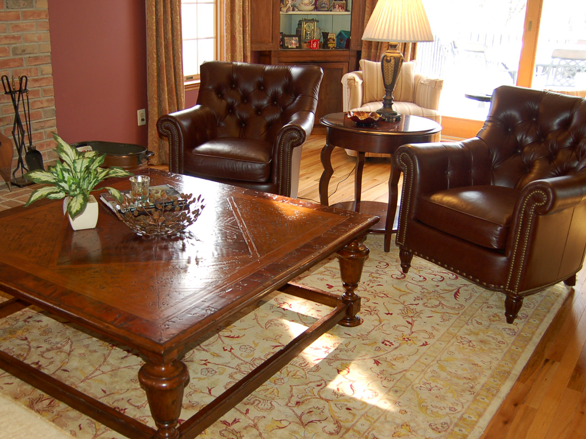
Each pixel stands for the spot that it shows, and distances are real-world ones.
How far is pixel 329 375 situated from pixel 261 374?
34 centimetres

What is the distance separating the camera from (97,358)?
7.56 ft

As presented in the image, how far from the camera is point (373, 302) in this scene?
2840 mm

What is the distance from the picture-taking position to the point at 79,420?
1957mm

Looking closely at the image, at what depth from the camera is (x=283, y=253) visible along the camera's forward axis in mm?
2104

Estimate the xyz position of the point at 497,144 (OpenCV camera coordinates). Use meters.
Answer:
(1.09, -0.40, 3.28)

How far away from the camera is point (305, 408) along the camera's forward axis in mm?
2067

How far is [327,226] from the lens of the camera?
2.36 meters

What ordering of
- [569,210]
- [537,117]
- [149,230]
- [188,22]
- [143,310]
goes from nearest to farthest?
1. [143,310]
2. [149,230]
3. [569,210]
4. [537,117]
5. [188,22]

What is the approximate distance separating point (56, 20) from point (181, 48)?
1.12 metres

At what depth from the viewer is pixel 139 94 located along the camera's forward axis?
480 cm

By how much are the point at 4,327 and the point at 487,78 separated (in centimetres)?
522

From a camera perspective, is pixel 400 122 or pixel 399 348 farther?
pixel 400 122

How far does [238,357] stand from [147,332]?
0.83 m

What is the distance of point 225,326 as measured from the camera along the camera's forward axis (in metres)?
2.57

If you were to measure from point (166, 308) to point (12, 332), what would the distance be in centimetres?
114

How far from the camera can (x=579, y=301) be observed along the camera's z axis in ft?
9.72

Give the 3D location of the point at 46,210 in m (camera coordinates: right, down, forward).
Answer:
(-1.03, -0.04, 2.47)

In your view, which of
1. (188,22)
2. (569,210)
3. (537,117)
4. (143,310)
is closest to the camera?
(143,310)

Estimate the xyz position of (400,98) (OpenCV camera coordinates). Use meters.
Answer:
(0.97, -1.09, 5.54)

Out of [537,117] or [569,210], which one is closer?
[569,210]

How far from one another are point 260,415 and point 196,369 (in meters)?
0.36

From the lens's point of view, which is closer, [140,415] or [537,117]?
[140,415]
